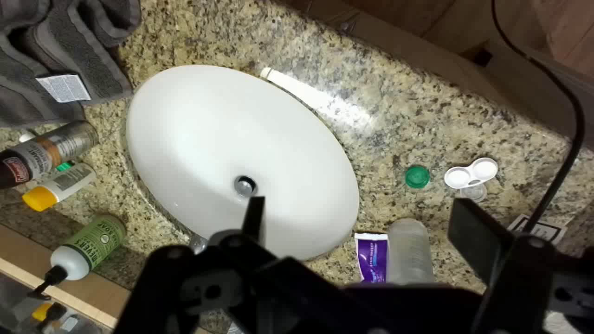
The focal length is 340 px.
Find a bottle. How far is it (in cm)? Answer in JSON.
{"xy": [28, 160], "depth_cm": 49.2}
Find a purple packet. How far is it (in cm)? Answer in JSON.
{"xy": [372, 242], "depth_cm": 52.7}
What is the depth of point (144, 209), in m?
0.66
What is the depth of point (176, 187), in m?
0.62
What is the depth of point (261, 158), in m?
0.54
